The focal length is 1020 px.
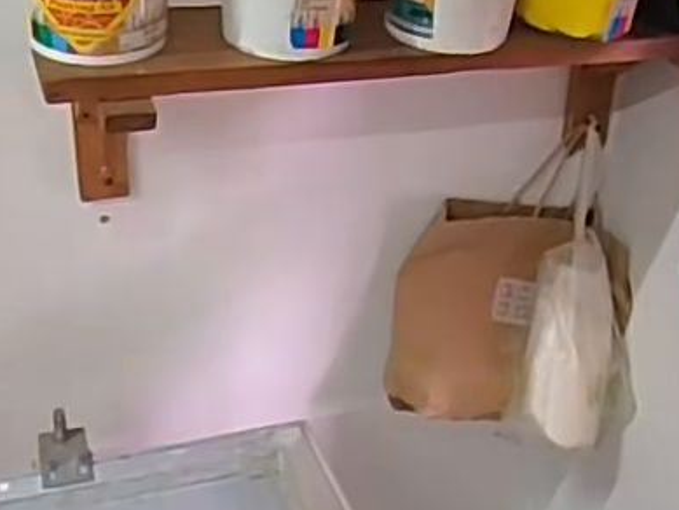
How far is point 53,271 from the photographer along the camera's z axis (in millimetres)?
1040

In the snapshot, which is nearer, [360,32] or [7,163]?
[360,32]

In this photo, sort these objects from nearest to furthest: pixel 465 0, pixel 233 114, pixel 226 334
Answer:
pixel 465 0, pixel 233 114, pixel 226 334

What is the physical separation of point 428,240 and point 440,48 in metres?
0.336

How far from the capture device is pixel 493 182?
1168 millimetres

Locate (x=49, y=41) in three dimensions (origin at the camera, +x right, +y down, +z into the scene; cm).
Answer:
(-21.9, -16.1, 76.7)

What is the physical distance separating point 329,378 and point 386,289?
13.5 cm

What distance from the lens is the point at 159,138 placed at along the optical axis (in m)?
1.011

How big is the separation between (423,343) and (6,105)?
52.4 centimetres

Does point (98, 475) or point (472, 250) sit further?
point (472, 250)

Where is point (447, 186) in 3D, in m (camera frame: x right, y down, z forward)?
(0.123, -0.078, 1.157)

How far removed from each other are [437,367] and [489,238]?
0.544 feet

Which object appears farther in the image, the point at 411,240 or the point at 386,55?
the point at 411,240

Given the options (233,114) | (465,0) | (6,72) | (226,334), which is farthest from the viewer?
(226,334)

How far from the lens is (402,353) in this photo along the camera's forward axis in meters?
1.185

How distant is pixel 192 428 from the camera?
1193 millimetres

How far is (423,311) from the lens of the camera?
45.70 inches

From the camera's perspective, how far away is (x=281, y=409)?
123.7 cm

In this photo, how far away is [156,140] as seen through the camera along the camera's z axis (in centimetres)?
100.8

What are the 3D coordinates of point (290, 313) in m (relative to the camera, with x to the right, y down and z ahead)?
(-0.056, 0.067, 1.178)

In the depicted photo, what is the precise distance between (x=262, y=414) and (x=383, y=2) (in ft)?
1.821

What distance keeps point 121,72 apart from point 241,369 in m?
0.507

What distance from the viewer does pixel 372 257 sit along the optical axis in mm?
1178
